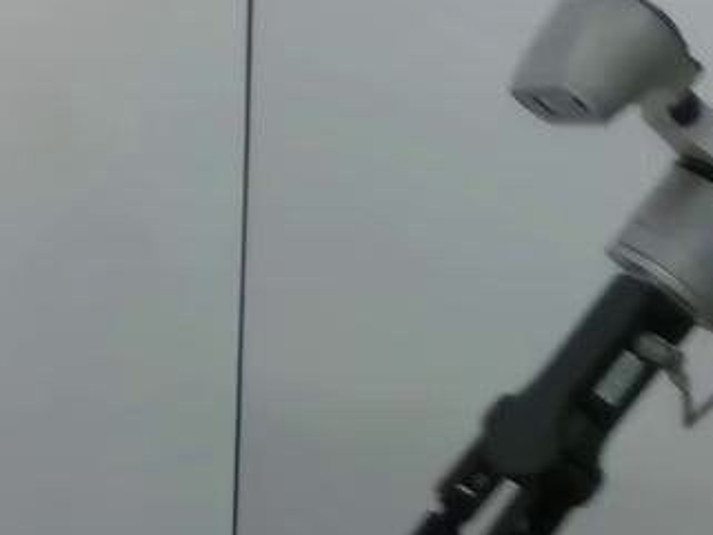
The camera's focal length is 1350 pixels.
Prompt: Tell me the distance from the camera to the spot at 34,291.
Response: 65.0 centimetres

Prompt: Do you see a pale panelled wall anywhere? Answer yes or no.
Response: Yes

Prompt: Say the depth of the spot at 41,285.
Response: 65.6 centimetres

